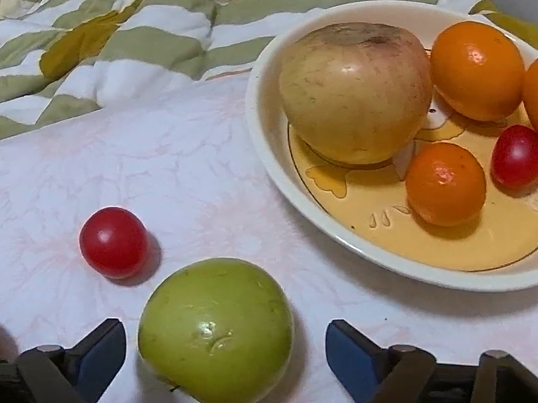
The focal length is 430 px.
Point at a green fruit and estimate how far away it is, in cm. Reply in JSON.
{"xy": [217, 337], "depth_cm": 11.6}
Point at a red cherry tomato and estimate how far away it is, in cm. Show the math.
Position in the image: (114, 243)
Edges: (93, 270), (141, 222)
Span in the image = sqrt((141 - 93)^2 + (270 - 222)^2) = 68 px
Physical span ≈ 3.0 cm
Depth = focal length * physical span / span in the image = 430 * 3.0 / 68 = 19.0 cm
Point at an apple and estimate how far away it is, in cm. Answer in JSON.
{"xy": [355, 91], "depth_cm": 15.8}
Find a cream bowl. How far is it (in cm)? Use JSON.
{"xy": [263, 125], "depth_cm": 19.2}
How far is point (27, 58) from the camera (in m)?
0.627
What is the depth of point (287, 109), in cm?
18.5
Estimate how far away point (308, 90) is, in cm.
16.9
